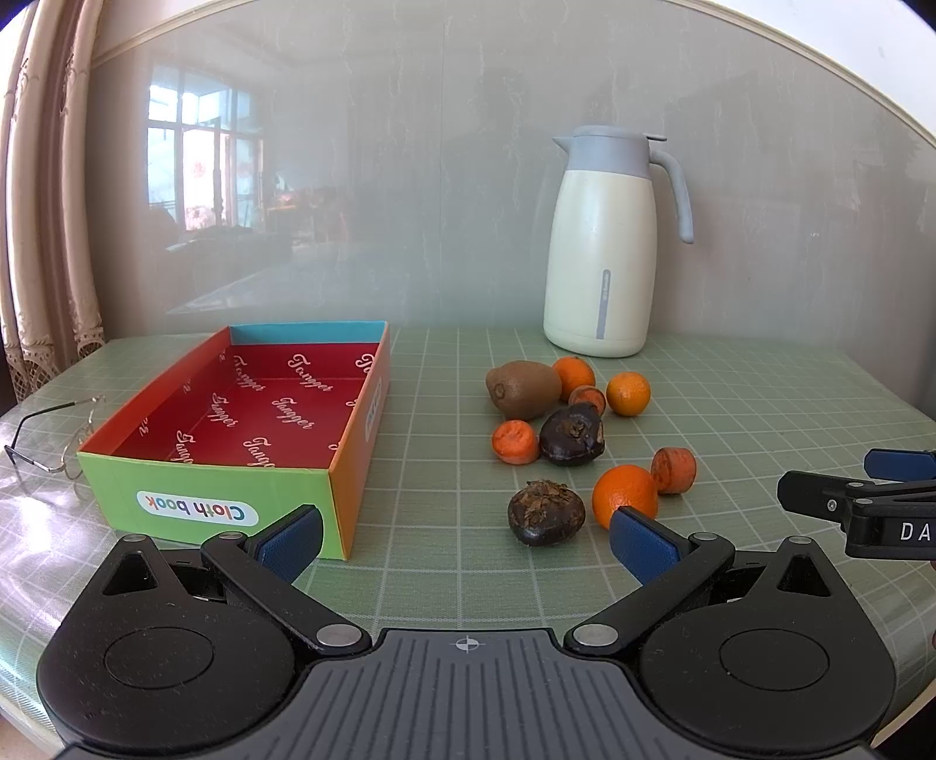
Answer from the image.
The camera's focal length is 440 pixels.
Between the rough dark fruit seen at (x=546, y=512) and the kiwi seen at (x=522, y=388), which is nearer the lens?
The rough dark fruit is closer to the camera.
check: width of the kiwi seen at (x=522, y=388) < 11 centimetres? Return a boolean.
true
Please tell me whether the table seen at (x=761, y=373) or the box seen at (x=205, y=474) is farther from the camera.
The table is deeper.
Which is the far one, the cream jug seen at (x=603, y=245) or the dark brown fruit seen at (x=572, y=435)?
My answer is the cream jug.
